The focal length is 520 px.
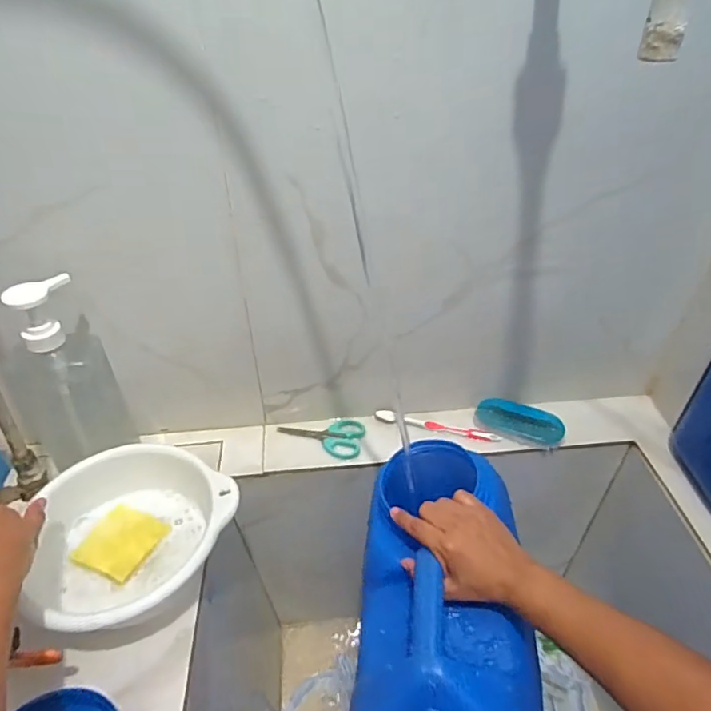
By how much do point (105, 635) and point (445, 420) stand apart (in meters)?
0.498

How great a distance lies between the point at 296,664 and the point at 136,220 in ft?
2.587

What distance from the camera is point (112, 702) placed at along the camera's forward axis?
513 millimetres

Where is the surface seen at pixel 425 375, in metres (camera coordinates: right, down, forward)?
(0.098, 0.025, 0.703)

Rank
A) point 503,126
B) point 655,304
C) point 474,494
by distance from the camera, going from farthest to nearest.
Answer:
point 655,304, point 474,494, point 503,126

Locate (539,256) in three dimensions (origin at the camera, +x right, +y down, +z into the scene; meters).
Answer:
(0.230, -0.124, 0.628)

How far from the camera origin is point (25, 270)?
58.3 centimetres

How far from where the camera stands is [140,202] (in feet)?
1.860

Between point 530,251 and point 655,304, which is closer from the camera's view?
point 530,251

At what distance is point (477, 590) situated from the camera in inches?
19.64

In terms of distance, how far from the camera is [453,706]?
429mm

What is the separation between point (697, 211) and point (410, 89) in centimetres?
40.0

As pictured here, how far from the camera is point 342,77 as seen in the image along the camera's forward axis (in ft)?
1.595

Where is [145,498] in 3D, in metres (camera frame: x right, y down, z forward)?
(-0.250, 0.171, 0.655)

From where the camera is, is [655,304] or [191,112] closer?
[191,112]

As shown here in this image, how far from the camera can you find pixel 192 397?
2.404 ft

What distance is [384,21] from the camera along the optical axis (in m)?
0.459

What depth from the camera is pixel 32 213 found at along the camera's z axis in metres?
0.556

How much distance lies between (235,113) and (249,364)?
31.4 centimetres

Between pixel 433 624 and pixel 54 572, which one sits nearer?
pixel 433 624

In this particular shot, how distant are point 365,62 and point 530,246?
11.13 inches

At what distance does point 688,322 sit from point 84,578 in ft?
2.670

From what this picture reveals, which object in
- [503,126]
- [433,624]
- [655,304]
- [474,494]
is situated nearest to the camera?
[433,624]
